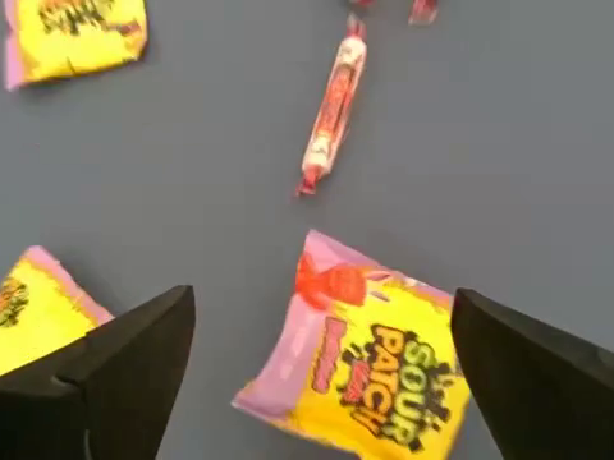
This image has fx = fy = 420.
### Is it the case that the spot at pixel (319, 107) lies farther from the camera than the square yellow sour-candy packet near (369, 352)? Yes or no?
Yes

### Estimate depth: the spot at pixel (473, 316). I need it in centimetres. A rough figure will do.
10 centimetres

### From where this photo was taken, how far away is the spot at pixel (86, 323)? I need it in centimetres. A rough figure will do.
16 centimetres

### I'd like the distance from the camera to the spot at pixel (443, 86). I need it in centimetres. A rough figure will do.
18 centimetres

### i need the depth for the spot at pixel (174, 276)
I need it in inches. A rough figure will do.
7 inches

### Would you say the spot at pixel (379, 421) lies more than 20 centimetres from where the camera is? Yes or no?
No

